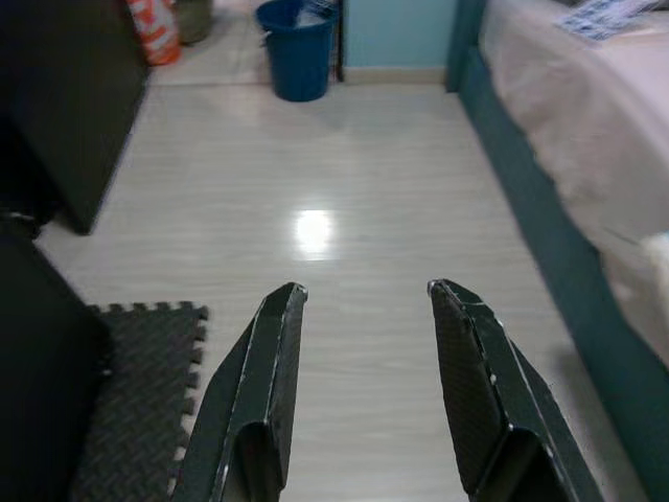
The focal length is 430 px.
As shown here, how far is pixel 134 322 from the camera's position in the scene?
96.5cm

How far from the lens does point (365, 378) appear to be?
87.6cm

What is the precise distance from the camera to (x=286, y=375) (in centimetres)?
8.2

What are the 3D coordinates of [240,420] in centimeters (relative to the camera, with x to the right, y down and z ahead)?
(-1.5, 2.6, 6.7)

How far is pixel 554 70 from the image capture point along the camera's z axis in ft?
3.203

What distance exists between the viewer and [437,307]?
106 millimetres

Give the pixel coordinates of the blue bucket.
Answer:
[300,47]

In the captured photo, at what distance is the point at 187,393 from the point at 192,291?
24.9 cm

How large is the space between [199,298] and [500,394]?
1007 millimetres

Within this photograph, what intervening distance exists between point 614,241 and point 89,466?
40.61 inches

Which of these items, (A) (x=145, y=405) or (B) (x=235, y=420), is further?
(A) (x=145, y=405)

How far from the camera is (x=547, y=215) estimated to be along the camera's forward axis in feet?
3.345

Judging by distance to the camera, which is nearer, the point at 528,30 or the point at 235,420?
the point at 235,420

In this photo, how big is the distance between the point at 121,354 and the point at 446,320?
0.972m

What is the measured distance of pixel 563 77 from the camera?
0.944 meters

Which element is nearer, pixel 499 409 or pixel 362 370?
pixel 499 409

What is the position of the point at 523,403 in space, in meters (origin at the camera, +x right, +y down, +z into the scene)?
(0.030, 0.024, 0.069)

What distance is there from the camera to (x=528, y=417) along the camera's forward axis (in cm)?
6.7
